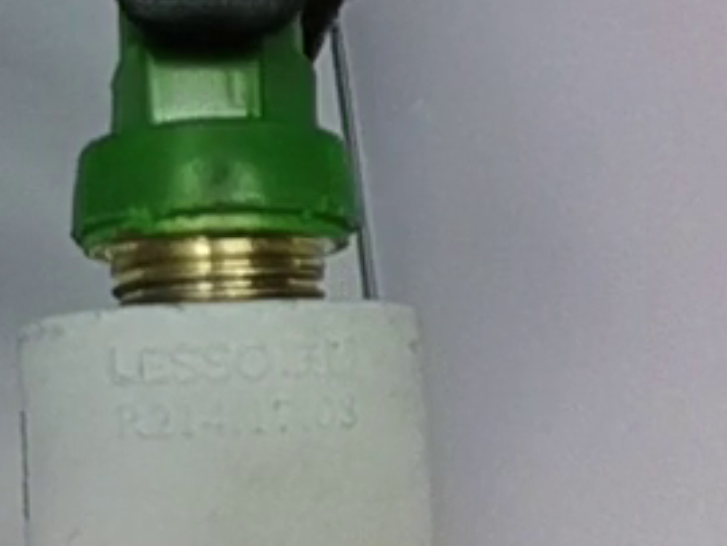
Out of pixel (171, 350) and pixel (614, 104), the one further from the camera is pixel (614, 104).
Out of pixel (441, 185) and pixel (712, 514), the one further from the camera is pixel (441, 185).
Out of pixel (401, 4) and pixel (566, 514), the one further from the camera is pixel (401, 4).
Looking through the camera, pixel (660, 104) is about 0.737 meters away.
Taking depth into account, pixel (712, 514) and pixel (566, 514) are 0.113 meters apart.
